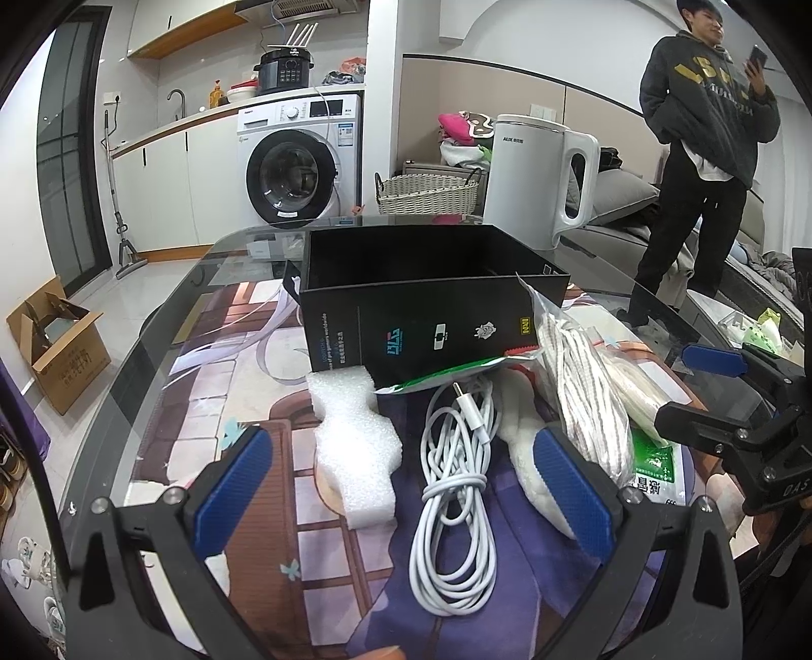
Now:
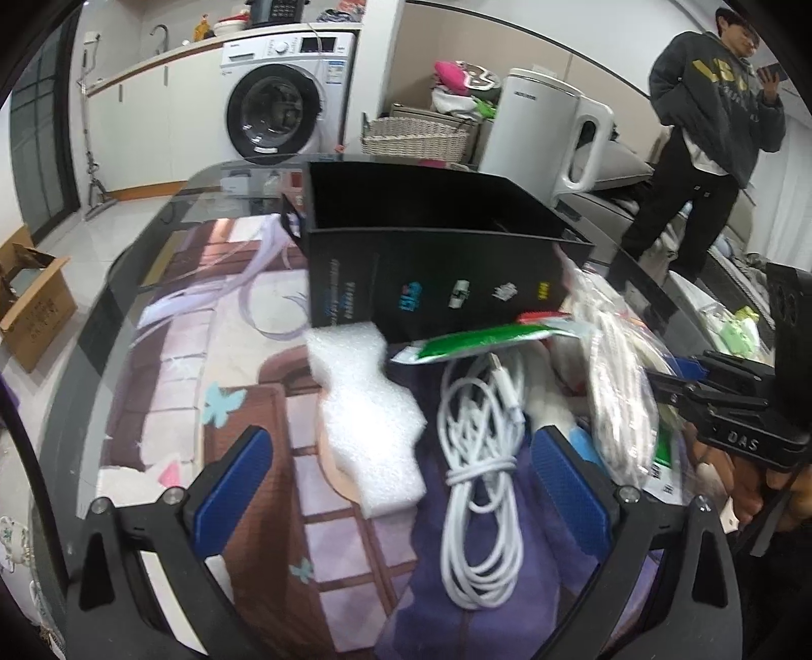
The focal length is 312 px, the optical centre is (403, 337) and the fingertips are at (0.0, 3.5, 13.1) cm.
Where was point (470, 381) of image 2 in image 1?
[444, 410]
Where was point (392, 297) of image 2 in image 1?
[379, 343]
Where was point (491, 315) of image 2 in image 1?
[477, 353]
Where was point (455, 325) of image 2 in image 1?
[441, 365]
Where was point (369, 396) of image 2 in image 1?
[354, 425]
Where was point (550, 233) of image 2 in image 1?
[529, 271]
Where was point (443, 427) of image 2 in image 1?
[424, 451]
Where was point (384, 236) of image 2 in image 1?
[365, 291]
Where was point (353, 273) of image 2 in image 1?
[341, 324]
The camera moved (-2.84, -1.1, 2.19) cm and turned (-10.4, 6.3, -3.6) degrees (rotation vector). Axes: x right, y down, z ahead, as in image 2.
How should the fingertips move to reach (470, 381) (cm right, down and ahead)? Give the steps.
In image 1: (444, 410)
Lens distortion: small
With the camera's turn undone = (444, 410) rotated by (10.4, -6.3, 3.6) degrees = (406, 353)
Disparity in x = 406 - 470 = -64 px
Pixels from centre = 406 - 403 = 3 px
Depth = (focal length * move right - pixels from centre * move ahead) / disparity = (312 * (-2.84) - 3 * 2.19) / (-64) = (-886.08 - 6.57) / (-64) = -892.65 / (-64) = 13.9 cm
Right of the camera = (x - centre x) * depth / focal length = (470 - 403) * 13.9 / 312 = 3.0 cm
Down from the camera = (y - centre y) * depth / focal length = (381 - 337) * 13.9 / 312 = 2.0 cm
From the fingertips = (right, down, depth) - fingertips = (3.0, 2.0, 13.9) - (0.0, 3.5, 13.1) = (3.0, -1.5, 0.8) cm
Would closing now pinch that exact spot? maybe
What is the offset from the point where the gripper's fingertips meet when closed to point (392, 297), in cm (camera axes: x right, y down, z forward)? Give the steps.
In image 1: (379, 343)
Lens distortion: small
With the camera's turn undone = (379, 343) rotated by (10.4, -6.3, 3.6) degrees = (345, 283)
Disparity in x = 345 - 392 = -47 px
Pixels from centre = 345 - 403 = -58 px
Depth = (focal length * move right - pixels from centre * move ahead) / disparity = (312 * (-2.84) - (-58) * 2.19) / (-47) = (-886.08 - (-127.02)) / (-47) = -759.06 / (-47) = 16.2 cm
Right of the camera = (x - centre x) * depth / focal length = (392 - 403) * 16.2 / 312 = -0.6 cm
Down from the camera = (y - centre y) * depth / focal length = (297 - 337) * 16.2 / 312 = -2.1 cm
From the fingertips = (right, down, depth) - fingertips = (-0.6, -2.1, 16.2) - (0.0, 3.5, 13.1) = (-0.6, -5.6, 3.1) cm
Would closing now pinch that exact spot? no
